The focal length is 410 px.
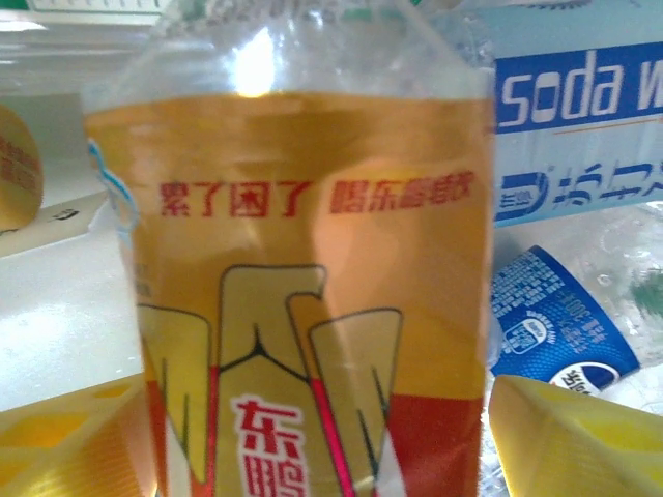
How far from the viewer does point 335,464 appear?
0.053 m

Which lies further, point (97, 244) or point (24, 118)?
point (97, 244)

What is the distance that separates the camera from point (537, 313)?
140 mm

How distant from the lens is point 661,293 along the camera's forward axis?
15.6 cm

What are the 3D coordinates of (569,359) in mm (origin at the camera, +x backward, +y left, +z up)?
(-135, -80, -37)

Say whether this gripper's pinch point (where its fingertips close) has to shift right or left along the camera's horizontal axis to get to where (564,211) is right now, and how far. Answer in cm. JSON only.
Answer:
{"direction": "right", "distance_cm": 6.3}

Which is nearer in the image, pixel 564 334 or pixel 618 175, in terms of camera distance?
pixel 618 175

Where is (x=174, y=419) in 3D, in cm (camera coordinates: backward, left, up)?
(-5.6, 2.1, -2.4)

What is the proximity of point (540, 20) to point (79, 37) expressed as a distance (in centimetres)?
8.7

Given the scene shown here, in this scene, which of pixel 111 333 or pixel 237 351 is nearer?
pixel 237 351

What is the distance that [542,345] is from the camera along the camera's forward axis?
0.137m

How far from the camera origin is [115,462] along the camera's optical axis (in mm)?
66

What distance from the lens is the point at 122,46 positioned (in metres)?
0.068

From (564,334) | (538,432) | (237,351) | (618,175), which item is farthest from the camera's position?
(564,334)

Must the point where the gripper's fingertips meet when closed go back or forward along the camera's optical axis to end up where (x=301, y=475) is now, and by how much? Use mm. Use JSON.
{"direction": "back", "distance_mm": 41}

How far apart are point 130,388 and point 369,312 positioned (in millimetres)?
58

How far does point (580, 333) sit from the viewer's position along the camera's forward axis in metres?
0.134

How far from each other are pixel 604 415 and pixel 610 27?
80 millimetres

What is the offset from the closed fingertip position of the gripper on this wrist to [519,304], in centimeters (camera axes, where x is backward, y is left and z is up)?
(-5.1, -6.6, 1.4)

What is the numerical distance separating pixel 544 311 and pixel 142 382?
0.413ft

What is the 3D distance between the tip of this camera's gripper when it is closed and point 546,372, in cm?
8.5

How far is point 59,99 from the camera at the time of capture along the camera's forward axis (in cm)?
11.5

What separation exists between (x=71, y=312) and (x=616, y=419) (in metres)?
0.161

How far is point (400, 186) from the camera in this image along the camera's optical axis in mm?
50

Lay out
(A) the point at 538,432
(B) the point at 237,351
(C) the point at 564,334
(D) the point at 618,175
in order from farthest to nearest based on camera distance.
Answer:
(C) the point at 564,334
(D) the point at 618,175
(A) the point at 538,432
(B) the point at 237,351

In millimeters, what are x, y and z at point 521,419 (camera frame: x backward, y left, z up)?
(-78, -37, -33)
